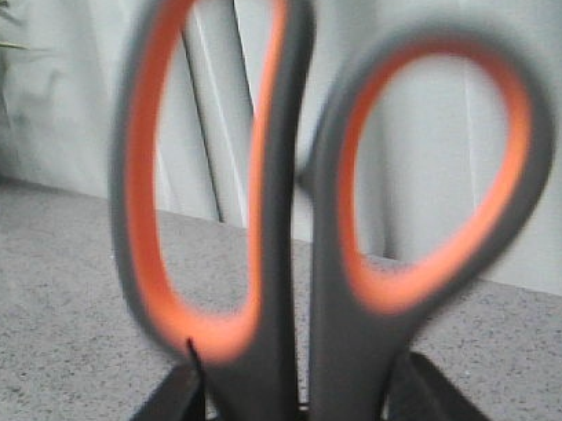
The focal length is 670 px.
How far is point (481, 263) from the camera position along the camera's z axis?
15.0cm

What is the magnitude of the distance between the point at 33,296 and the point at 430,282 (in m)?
0.462

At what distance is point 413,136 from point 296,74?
37.4cm

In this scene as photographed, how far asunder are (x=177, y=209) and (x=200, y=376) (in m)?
0.559

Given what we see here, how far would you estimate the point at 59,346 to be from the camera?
43.6 centimetres

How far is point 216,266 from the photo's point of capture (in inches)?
20.69

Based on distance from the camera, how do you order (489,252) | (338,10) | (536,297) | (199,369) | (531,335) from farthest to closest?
1. (338,10)
2. (536,297)
3. (531,335)
4. (489,252)
5. (199,369)

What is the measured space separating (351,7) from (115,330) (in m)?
0.274

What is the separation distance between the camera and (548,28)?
36.9 centimetres

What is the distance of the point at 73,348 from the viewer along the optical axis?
1.408 ft

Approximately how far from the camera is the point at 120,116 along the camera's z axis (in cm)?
15.4

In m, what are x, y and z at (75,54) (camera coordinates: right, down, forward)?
(-0.210, -0.160, 0.703)

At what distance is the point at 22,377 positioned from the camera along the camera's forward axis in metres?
0.404

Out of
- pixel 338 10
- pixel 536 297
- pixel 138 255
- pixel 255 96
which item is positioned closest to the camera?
pixel 138 255

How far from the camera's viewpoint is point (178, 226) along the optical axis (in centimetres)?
63.4

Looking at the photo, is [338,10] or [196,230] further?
[196,230]

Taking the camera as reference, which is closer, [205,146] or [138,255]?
[138,255]

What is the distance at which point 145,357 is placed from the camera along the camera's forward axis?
1.333ft

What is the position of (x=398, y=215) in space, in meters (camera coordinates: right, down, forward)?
(0.091, 0.004, 0.520)

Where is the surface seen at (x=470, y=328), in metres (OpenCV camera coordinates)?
(0.108, 0.067, 0.383)

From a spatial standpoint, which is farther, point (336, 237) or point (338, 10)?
point (338, 10)

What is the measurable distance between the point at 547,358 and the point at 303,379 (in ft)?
0.421

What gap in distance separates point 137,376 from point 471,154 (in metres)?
0.241
